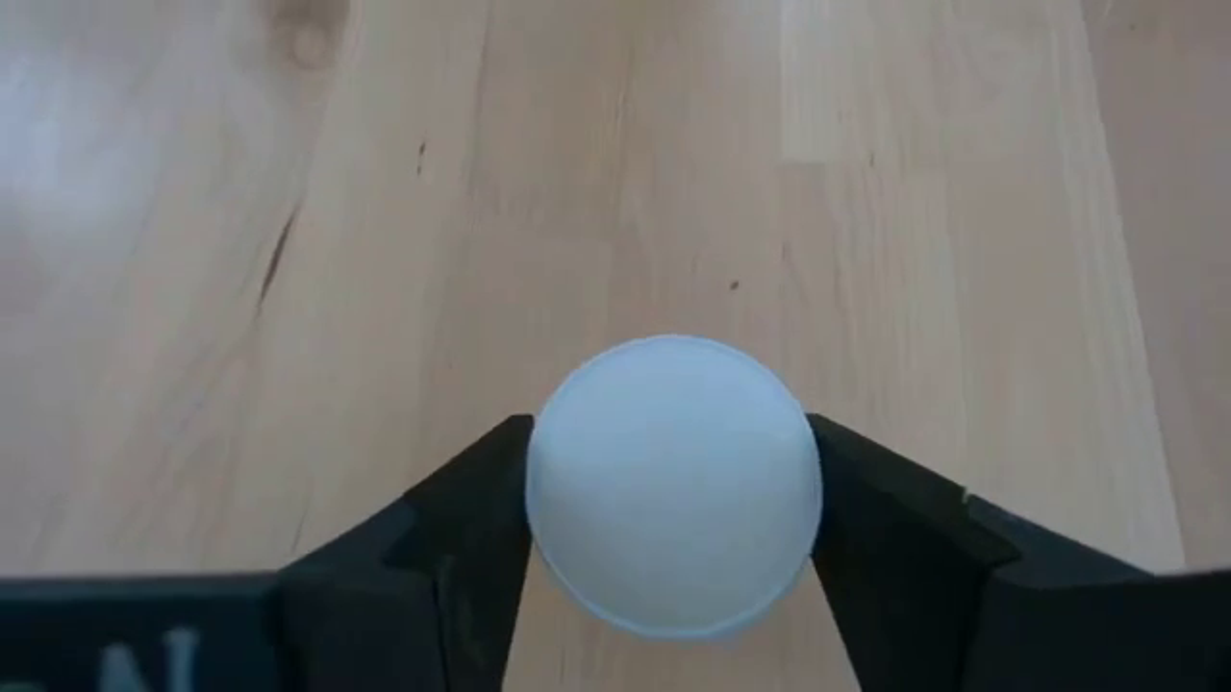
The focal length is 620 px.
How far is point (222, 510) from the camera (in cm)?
15.8
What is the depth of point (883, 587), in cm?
7.9
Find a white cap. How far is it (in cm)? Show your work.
Pixel: (674, 464)
Edges: (674, 337), (674, 637)
Apparent span = 637 - 337 = 300 px
Real span ≈ 4.3 cm
Distance = focal length × real span / apparent span = 620 × 4.3 / 300 = 8.9 cm
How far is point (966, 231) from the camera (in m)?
0.172
